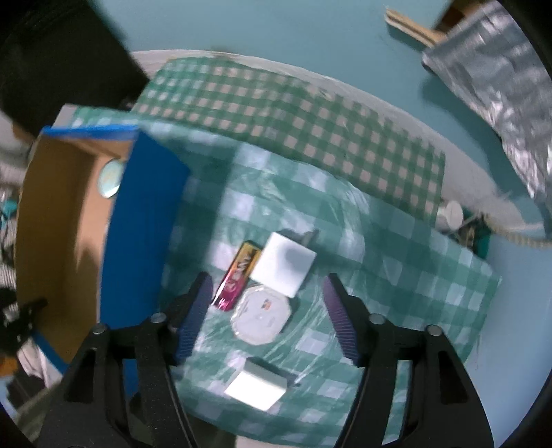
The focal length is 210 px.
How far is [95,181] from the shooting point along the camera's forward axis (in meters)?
0.24

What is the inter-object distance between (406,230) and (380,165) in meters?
0.43

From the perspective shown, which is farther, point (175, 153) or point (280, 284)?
point (175, 153)

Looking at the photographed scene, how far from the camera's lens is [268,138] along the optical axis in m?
0.56

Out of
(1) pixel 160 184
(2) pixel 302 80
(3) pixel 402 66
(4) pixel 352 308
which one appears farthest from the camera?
(2) pixel 302 80

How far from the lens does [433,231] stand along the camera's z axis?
213 mm

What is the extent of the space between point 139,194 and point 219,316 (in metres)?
0.16

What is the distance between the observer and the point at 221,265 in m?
0.23

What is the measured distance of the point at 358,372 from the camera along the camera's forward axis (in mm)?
205

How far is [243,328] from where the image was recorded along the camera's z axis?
19.9 cm

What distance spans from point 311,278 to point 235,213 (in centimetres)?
10.9

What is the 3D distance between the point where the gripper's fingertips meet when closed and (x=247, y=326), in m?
0.10

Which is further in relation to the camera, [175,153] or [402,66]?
[402,66]

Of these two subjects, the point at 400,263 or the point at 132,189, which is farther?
the point at 400,263

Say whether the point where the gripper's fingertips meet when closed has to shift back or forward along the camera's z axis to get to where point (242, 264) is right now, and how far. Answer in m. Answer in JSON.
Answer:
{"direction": "forward", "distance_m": 0.085}

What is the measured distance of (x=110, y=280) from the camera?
0.428 feet

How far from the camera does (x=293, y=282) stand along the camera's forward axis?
19.5 centimetres

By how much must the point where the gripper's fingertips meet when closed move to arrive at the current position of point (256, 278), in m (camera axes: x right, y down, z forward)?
(-0.012, 0.017, 0.068)

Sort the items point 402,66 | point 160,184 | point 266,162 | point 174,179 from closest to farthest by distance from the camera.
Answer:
point 160,184
point 174,179
point 266,162
point 402,66

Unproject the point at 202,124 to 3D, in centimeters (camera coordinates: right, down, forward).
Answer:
(-20.8, -31.5, 60.8)

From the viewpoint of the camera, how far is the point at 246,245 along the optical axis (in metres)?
0.22

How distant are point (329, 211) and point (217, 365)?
0.23 metres

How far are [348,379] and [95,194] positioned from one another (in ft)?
1.44

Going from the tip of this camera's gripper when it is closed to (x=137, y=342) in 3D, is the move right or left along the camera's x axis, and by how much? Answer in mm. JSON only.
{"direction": "left", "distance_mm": 48}

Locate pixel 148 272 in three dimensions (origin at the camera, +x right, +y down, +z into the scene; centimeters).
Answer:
(-12.4, 5.1, 19.1)

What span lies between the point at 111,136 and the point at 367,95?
0.67 meters

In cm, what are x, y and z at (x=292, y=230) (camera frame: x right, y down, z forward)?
(2.6, 0.8, 22.4)
